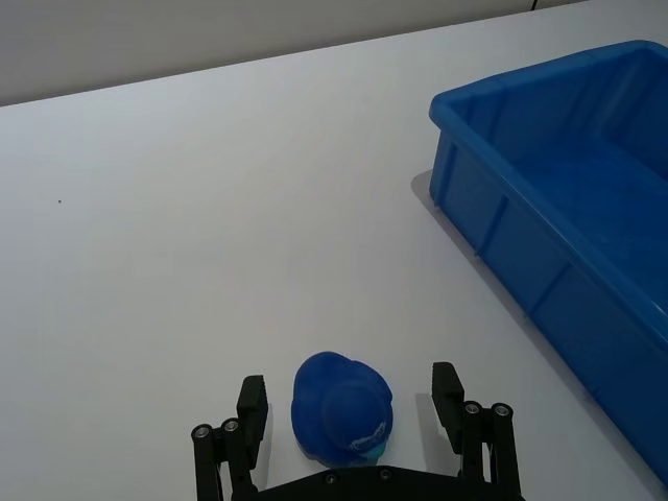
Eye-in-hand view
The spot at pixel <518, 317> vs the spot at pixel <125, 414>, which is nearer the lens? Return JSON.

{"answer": "spot at pixel <125, 414>"}

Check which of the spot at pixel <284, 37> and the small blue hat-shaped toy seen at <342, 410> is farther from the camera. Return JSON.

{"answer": "spot at pixel <284, 37>"}

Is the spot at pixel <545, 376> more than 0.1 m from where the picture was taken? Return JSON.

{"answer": true}

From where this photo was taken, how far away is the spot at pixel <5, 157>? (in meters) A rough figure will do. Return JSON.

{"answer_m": 0.30}

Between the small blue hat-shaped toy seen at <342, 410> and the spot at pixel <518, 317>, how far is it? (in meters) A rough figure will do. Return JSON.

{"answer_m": 0.12}

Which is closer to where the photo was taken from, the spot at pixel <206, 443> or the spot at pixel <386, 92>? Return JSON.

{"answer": "spot at pixel <206, 443>"}

